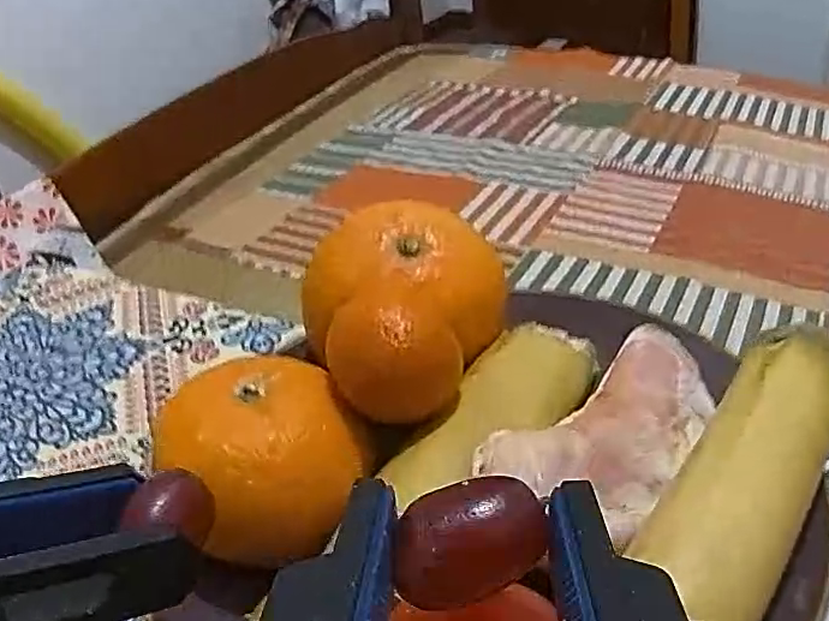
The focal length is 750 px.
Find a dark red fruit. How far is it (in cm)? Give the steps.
Position in the image: (469, 539)
Edge pixels: (449, 485), (486, 595)
Size in the image = √((486 − 449)² + (595 − 485)²) = 116 px
True size ≈ 1.9 cm
Distance = focal length × true size / size in the image = 750 × 1.9 / 116 = 12.3 cm
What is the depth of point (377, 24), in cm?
123.9
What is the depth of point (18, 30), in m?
1.168
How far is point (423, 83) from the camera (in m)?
1.150
